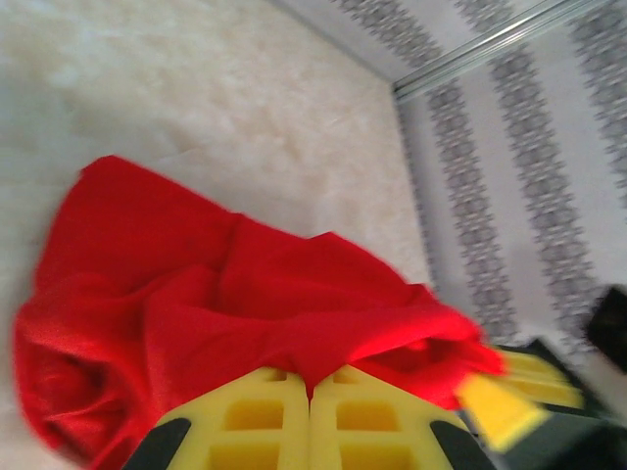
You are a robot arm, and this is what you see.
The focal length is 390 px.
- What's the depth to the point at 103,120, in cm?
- 31.3 cm.
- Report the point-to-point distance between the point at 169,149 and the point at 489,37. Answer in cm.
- 67.6 cm.
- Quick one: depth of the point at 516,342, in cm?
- 69.6 cm.
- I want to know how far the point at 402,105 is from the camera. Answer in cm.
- 86.7 cm.
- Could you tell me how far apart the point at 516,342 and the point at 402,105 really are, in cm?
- 54.5 cm.
